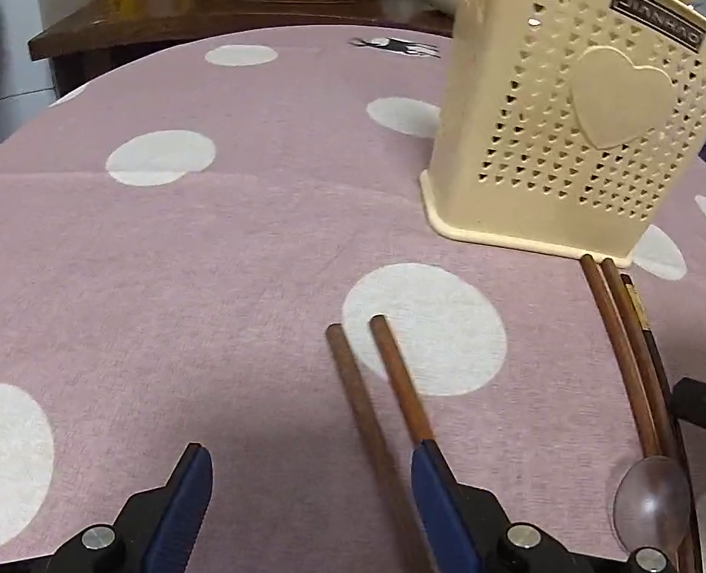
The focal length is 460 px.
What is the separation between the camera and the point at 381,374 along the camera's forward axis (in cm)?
16.9

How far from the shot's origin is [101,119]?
28.8cm

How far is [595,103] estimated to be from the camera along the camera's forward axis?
168mm

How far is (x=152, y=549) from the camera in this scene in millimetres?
65

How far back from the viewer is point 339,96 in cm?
33.9

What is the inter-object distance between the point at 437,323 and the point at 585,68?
0.13m

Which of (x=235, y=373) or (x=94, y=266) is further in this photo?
(x=94, y=266)

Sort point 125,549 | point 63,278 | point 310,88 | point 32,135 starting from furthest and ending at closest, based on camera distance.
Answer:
point 310,88, point 32,135, point 63,278, point 125,549

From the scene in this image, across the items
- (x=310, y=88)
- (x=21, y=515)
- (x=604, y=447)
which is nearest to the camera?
(x=21, y=515)

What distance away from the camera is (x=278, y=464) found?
13.9cm

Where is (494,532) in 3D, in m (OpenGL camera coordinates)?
(0.029, -0.047, -0.076)

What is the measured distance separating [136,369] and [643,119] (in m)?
0.24

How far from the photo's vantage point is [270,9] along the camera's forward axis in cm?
55.7

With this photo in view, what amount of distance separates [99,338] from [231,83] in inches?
10.42

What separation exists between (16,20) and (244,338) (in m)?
0.77

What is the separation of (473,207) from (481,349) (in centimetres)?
7.5

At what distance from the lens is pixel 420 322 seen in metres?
0.19

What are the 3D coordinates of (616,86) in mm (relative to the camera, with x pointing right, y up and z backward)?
(115, 89, -159)

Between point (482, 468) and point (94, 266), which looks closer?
point (482, 468)

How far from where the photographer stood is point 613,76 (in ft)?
0.51

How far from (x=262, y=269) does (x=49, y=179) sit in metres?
0.16

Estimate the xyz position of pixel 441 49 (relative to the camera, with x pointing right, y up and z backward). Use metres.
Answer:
(0.112, 0.290, -0.492)
